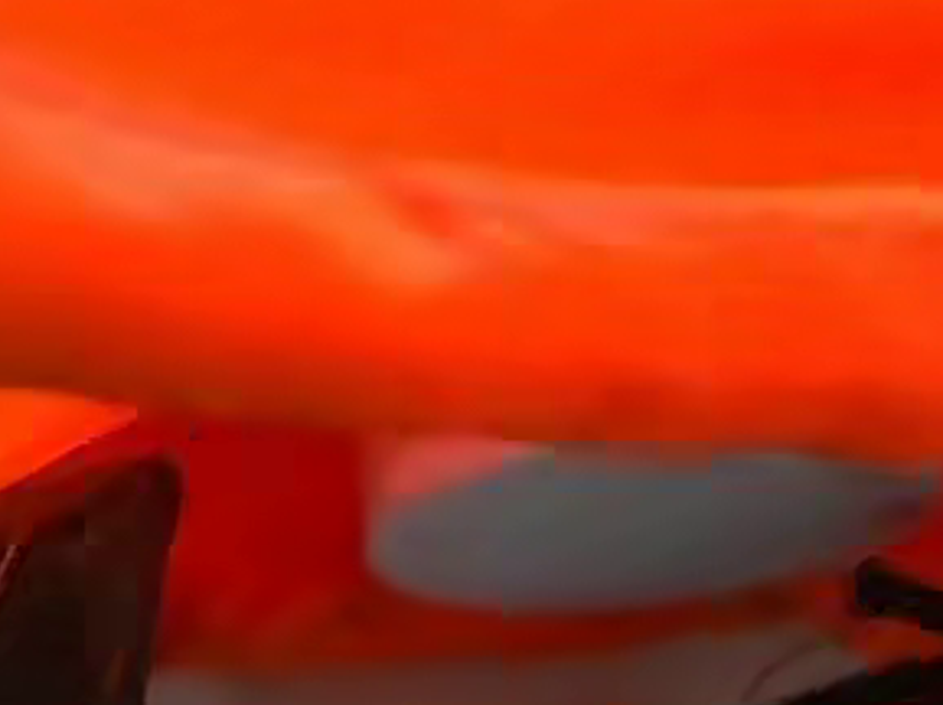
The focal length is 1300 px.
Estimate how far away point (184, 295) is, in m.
0.063
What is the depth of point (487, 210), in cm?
6.5
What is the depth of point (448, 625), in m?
0.098
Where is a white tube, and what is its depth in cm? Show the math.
Pixel: (611, 523)
Opposite edges: (367, 528), (895, 528)
Apparent size = 895 - 367 = 528 px
Physical size ≈ 3.8 cm
Distance = focal length · physical size / apparent size = 1300 · 3.8 / 528 = 9.4 cm
